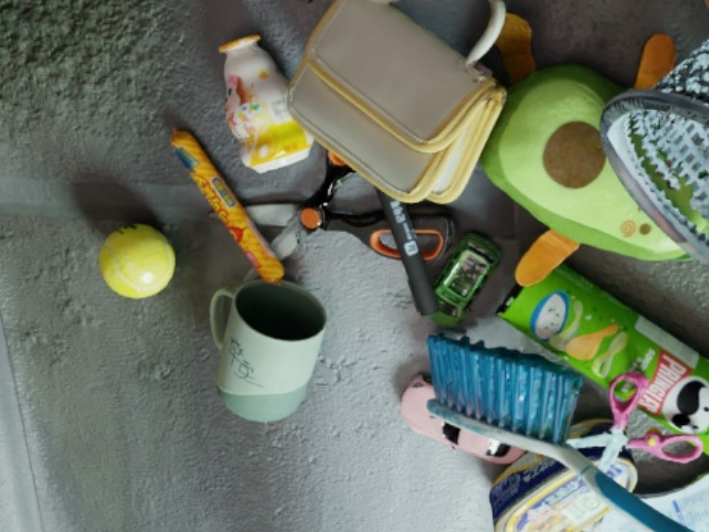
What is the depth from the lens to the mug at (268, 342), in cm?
123.7
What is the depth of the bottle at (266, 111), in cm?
114.8
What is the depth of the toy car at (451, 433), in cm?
125.5
